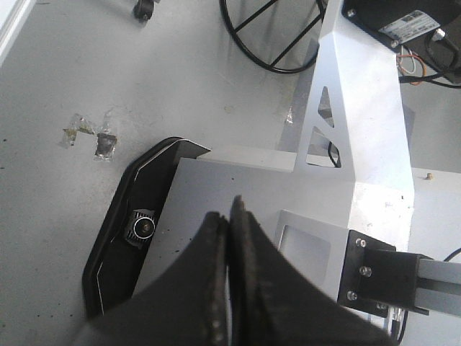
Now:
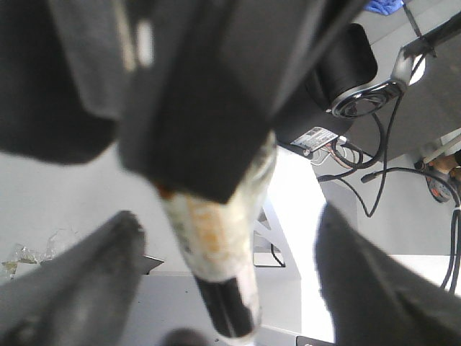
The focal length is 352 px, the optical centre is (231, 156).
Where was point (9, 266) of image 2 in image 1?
[69, 133]
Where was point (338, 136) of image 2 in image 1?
[438, 27]
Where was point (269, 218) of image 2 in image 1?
[334, 114]
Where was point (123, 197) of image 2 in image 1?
[176, 83]
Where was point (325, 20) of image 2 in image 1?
out of view
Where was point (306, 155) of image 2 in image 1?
[393, 47]
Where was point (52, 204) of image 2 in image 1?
[108, 80]
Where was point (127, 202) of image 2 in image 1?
[179, 89]
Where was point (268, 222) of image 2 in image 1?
[332, 119]
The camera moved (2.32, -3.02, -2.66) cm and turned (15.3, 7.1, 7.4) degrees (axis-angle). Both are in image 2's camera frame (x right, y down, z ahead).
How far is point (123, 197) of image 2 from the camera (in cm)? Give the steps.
In image 1: (176, 83)
Lens distortion: small
Corrected for the turn = (176, 83) rotated by (-15.3, -7.1, -7.4) degrees = (128, 188)
Parallax in y = 188 - 197 = -9 px, too small to triangulate
Depth by eye: about 113.2 cm
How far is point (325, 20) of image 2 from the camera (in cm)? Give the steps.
In image 1: out of view, so can't triangulate
Depth by eye: about 6.4 cm
